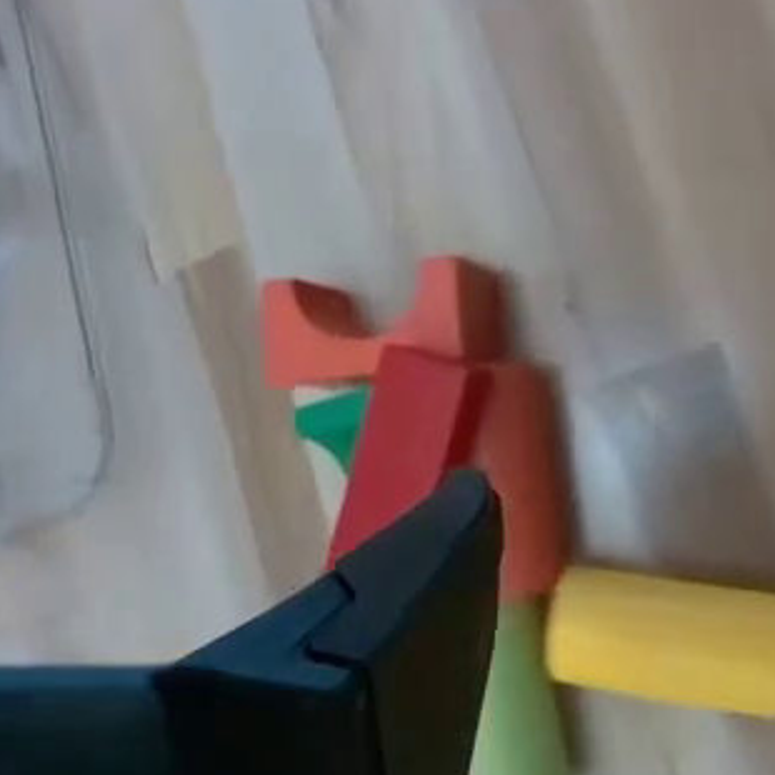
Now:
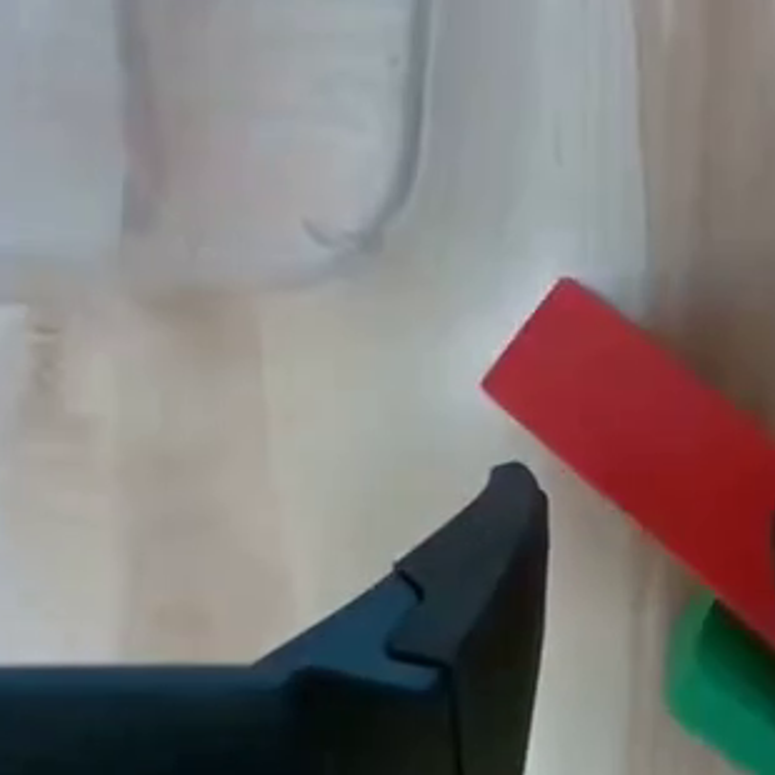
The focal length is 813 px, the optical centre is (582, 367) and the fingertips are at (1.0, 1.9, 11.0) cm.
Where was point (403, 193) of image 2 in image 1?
[111, 449]
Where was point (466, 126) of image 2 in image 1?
[129, 401]
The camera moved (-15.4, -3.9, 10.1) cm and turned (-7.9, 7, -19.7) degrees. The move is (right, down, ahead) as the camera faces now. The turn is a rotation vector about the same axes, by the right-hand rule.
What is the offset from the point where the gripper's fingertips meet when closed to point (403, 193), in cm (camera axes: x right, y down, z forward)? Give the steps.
Match in image 1: (111, 449)
Lens distortion: small
Corrected for the turn = (111, 449) rotated by (7.9, -7, 19.7) degrees = (-17, 144)
Disparity in x = -17 - 403 = -420 px
Pixels from centre = -17 - 582 = -599 px
Depth = (focal length * move right - pixels from centre * move ahead) / disparity = (813 * (-15.4) - (-599) * 10.1) / (-420) = (-12520.2 - (-6049.9)) / (-420) = -6470.3 / (-420) = 15.4 cm
Right of the camera = (x - centre x) * depth / focal length = (403 - 582) * 15.4 / 813 = -3.4 cm
Down from the camera = (y - centre y) * depth / focal length = (193 - 367) * 15.4 / 813 = -3.3 cm
From the fingertips = (right, down, depth) - fingertips = (-3.4, -3.3, 15.4) - (1.0, 1.9, 11.0) = (-4.4, -5.2, 4.4) cm
Between the fingers? no
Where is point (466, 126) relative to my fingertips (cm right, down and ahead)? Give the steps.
Match in image 1: (129, 401)
Lens distortion: small
Corrected for the turn = (129, 401) rotated by (7.9, -7, 19.7) degrees = (18, 100)
Disparity in x = 18 - 466 = -448 px
Pixels from centre = 18 - 582 = -564 px
Depth = (focal length * move right - pixels from centre * move ahead) / disparity = (813 * (-15.4) - (-564) * 10.1) / (-448) = (-12520.2 - (-5696.4)) / (-448) = -6823.8 / (-448) = 15.2 cm
Right of the camera = (x - centre x) * depth / focal length = (466 - 582) * 15.2 / 813 = -2.2 cm
Down from the camera = (y - centre y) * depth / focal length = (126 - 367) * 15.2 / 813 = -4.5 cm
From the fingertips = (right, down, depth) - fingertips = (-2.2, -4.5, 15.2) - (1.0, 1.9, 11.0) = (-3.2, -6.4, 4.2) cm
Between the fingers? no
